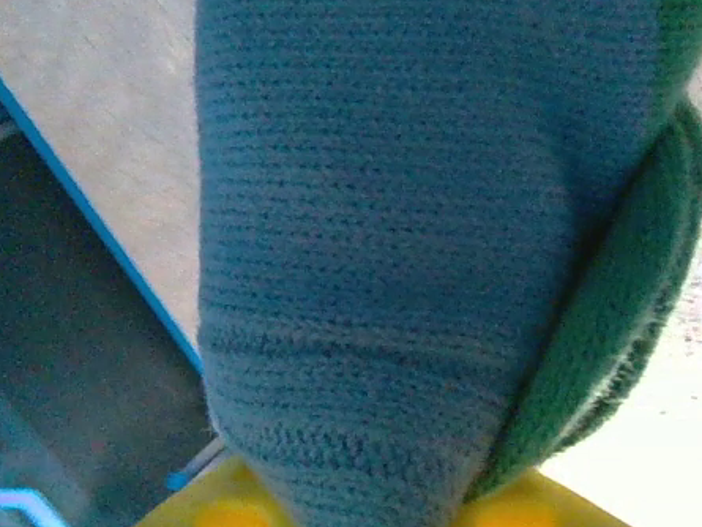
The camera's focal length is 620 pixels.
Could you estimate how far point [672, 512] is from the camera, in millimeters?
308 millimeters.

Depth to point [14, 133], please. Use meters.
0.686 meters.

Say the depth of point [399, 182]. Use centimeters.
6.9 centimeters.

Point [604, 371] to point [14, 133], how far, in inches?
29.5 inches.

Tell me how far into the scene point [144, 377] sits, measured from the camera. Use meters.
0.732 meters.

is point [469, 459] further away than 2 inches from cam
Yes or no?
Yes.

